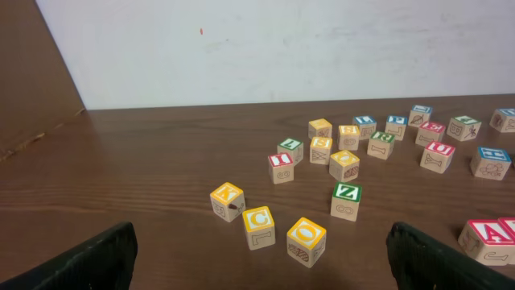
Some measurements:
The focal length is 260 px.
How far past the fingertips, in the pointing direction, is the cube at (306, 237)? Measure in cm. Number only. 11.8
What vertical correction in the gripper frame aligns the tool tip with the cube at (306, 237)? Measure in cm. 11.9 down
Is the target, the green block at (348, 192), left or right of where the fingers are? right
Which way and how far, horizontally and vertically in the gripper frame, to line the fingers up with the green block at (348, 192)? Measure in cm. 10.2 right, 10.8 down
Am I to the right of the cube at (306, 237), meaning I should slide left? no
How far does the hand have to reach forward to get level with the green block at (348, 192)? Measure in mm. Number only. 175
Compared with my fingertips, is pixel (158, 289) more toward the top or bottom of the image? bottom
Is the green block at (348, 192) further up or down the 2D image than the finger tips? up
